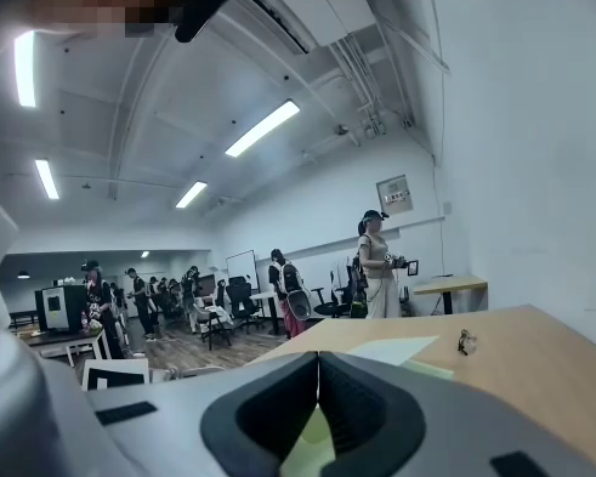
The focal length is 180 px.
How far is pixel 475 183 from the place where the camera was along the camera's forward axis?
3.140 ft

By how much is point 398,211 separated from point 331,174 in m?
1.388

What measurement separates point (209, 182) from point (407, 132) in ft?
13.696

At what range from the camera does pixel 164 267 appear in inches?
207.38

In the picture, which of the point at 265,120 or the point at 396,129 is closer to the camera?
the point at 265,120

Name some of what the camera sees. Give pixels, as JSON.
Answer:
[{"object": "folder", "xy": [393, 352]}]

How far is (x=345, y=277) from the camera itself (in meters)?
2.867

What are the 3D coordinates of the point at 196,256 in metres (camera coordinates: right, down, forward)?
(-3.471, 0.561, 5.881)

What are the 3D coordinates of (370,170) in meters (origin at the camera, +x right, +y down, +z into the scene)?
(1.186, -1.155, 2.847)

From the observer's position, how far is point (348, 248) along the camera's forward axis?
3076mm

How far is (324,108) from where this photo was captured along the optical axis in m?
2.531

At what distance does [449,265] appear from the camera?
208.9 cm

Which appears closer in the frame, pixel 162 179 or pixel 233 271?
pixel 162 179

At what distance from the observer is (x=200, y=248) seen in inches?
213.42

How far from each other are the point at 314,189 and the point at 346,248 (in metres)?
1.278

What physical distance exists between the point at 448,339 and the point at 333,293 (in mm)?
2566

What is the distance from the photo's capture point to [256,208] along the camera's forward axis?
4.466m

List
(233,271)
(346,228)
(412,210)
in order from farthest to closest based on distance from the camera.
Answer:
(233,271), (346,228), (412,210)
